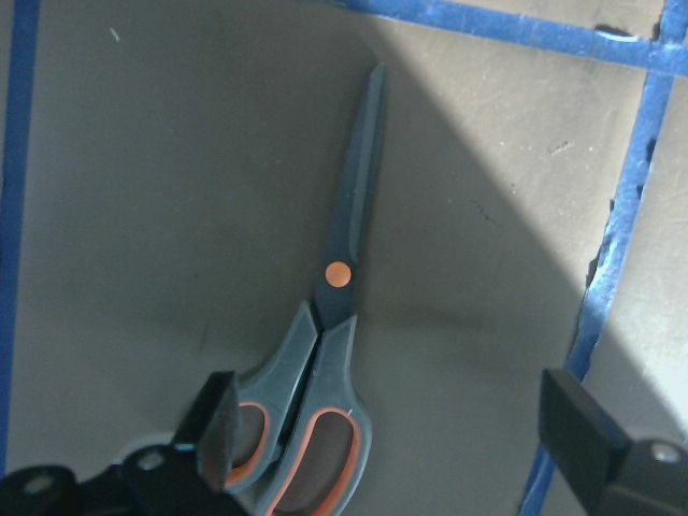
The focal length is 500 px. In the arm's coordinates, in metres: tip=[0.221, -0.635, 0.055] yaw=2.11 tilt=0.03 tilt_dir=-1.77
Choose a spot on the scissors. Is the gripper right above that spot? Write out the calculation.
Scissors: pixel (304, 382)
Spot straight below the gripper: (386, 332)
Offset right in the image ≈ -0.032 m
Offset up in the image ≈ -0.018 m
Image right, in the arm's axes = (cos(yaw), sin(yaw)) = (cos(2.11), sin(2.11)) = (-0.513, 0.858)
Image up, in the arm's axes = (-sin(yaw), cos(yaw)) = (-0.858, -0.513)
Move = offset right × image right + offset up × image up = -0.032 × (-0.513, 0.858) + (-0.018) × (-0.858, -0.513) = (0.032, -0.018) m
New position = tip + move = (0.221, -0.635) + (0.032, -0.018) = (0.253, -0.653) m
Distance to move = √(0.032² + (-0.018)²) = 0.037 m
Lined up (within 0.02 m)? 0.037 ≥ 0.02, so no
